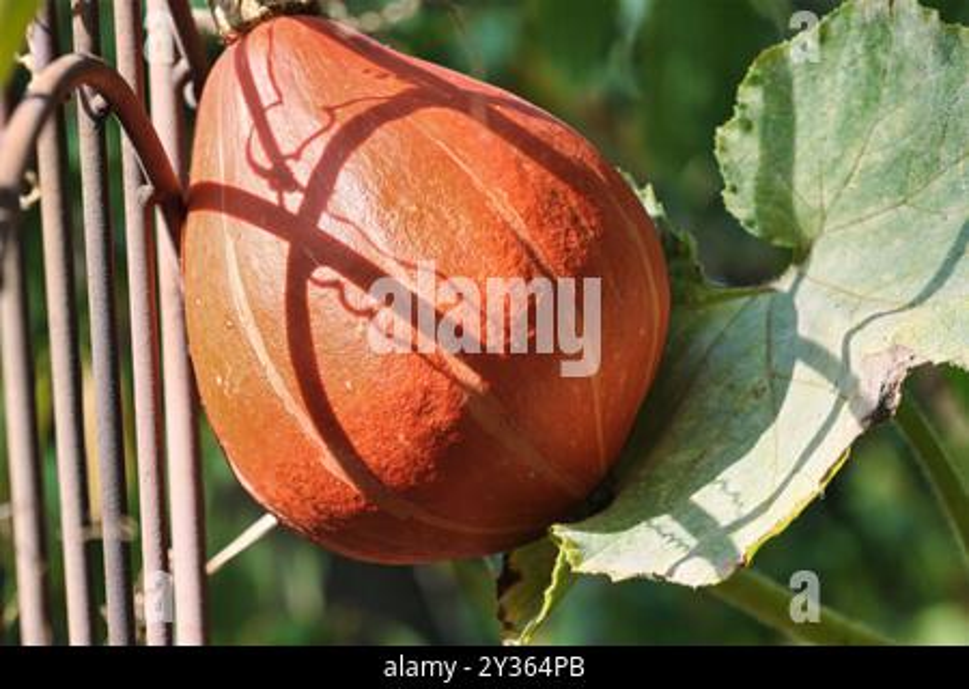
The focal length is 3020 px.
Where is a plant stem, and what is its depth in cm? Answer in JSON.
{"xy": [780, 616], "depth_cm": 110.5}
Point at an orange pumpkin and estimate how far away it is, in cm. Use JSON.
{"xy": [377, 212], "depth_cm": 97.1}
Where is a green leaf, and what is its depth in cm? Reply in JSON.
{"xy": [530, 588], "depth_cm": 106.6}
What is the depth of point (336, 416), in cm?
98.3
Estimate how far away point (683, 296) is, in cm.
110.7
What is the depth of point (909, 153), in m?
1.04
